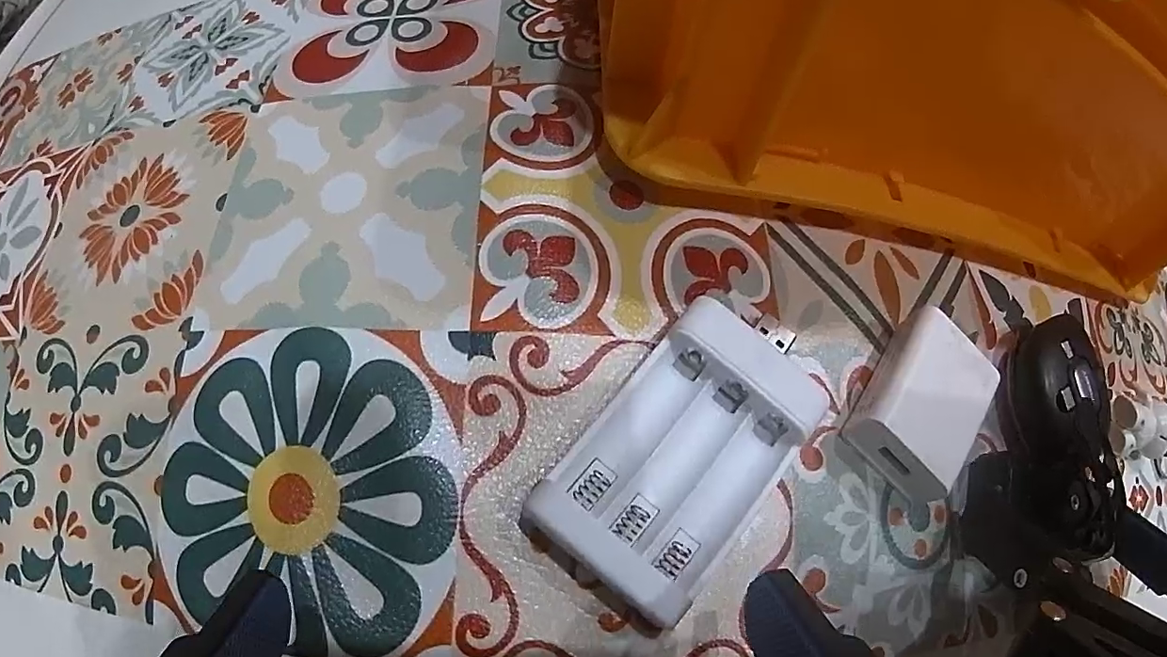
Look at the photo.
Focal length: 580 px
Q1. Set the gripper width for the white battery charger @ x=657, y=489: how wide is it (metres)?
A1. 0.046 m

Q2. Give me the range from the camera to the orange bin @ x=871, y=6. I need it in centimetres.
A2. 8.9 cm

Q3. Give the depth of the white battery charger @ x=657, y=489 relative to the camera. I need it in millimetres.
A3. 141 mm

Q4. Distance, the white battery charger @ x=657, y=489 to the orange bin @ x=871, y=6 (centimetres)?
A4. 13.2 cm

